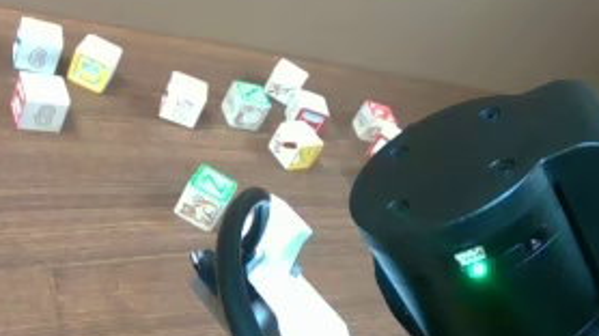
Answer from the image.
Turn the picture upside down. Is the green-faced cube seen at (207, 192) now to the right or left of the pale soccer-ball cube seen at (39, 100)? left
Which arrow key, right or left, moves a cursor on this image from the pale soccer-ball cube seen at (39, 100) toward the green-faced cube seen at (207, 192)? right
